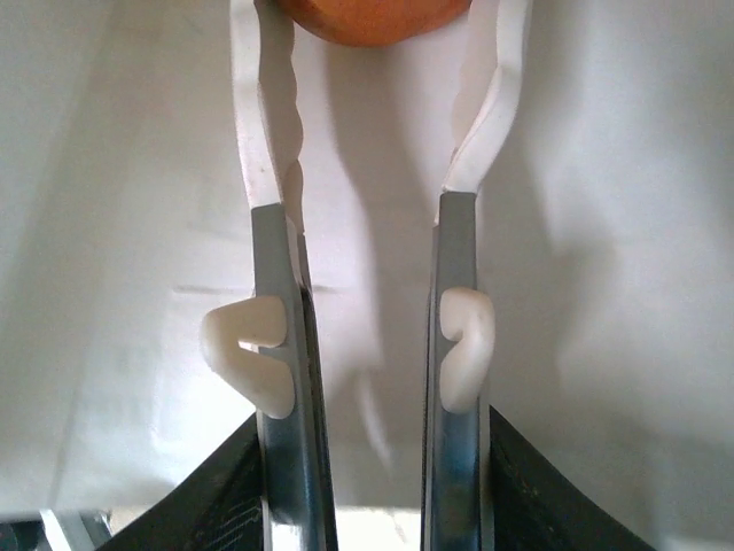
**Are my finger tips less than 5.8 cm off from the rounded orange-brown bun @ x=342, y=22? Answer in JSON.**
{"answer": false}

